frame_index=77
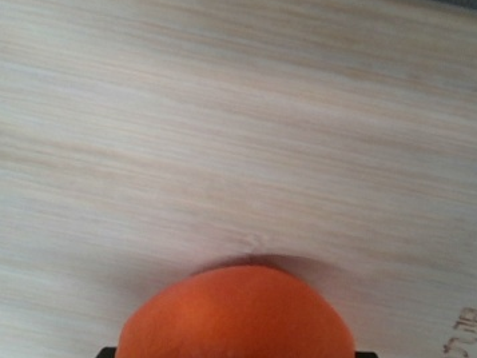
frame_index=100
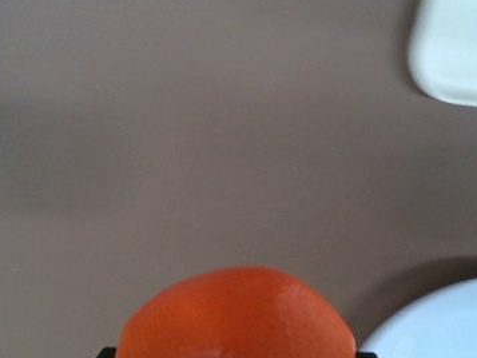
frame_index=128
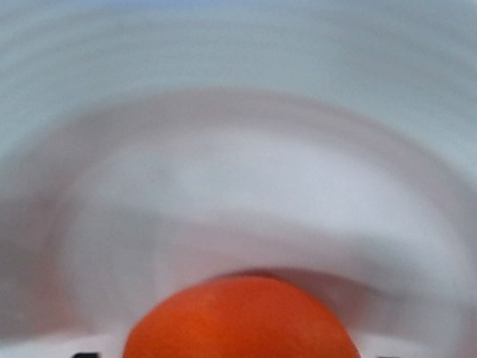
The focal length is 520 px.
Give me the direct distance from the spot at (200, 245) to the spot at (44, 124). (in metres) About 0.053m, straight-line.
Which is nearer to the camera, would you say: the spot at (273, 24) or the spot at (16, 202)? That's the spot at (273, 24).
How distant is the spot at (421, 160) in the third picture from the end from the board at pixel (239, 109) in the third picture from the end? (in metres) That's roughly 0.052m.
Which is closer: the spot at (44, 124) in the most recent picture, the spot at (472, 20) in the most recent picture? I'd say the spot at (472, 20) in the most recent picture.
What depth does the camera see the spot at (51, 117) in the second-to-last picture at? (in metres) Close to 0.336m.
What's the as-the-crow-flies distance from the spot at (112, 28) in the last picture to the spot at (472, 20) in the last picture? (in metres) It comes to 0.066m.
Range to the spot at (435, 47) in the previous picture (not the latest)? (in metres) The camera is 0.318m from the spot at (435, 47) in the previous picture (not the latest).
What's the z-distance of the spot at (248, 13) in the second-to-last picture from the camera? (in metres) Approximately 0.312m.
